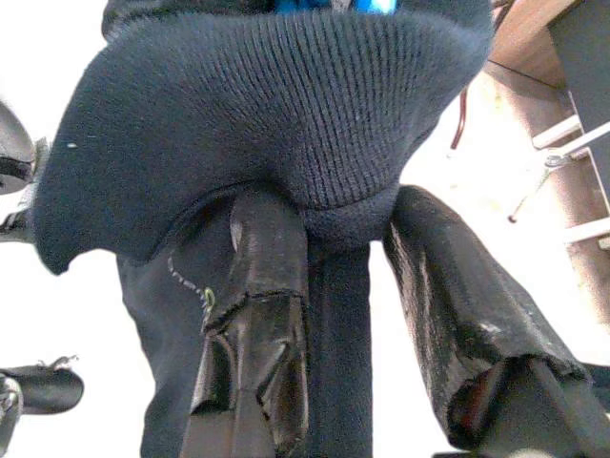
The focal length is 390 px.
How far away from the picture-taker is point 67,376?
0.62 metres

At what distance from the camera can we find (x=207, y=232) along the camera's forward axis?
11.5cm

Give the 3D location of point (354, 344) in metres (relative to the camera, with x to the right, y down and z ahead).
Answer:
(0.011, 0.028, 0.089)

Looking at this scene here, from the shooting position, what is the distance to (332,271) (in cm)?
9.2

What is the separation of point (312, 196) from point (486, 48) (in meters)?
0.04

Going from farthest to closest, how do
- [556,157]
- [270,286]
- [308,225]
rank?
[556,157], [308,225], [270,286]

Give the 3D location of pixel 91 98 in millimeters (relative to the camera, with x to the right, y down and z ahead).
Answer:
(-46, -27, 82)

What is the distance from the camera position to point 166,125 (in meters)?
0.09

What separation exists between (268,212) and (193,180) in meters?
0.03

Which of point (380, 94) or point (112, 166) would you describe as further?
point (112, 166)

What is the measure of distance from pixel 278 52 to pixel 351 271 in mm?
49

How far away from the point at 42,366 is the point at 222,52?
73.4 centimetres

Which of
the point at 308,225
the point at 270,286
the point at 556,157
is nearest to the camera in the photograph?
the point at 270,286

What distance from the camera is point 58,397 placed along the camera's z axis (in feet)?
1.98

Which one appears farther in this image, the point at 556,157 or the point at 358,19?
the point at 556,157

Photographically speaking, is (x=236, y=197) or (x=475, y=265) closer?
(x=475, y=265)

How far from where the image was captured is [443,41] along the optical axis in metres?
0.07

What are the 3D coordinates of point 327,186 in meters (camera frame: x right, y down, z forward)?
(0.004, -0.008, 0.078)

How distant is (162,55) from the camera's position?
0.251ft

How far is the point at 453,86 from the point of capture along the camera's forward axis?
74mm

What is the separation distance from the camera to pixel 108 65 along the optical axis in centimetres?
8.0
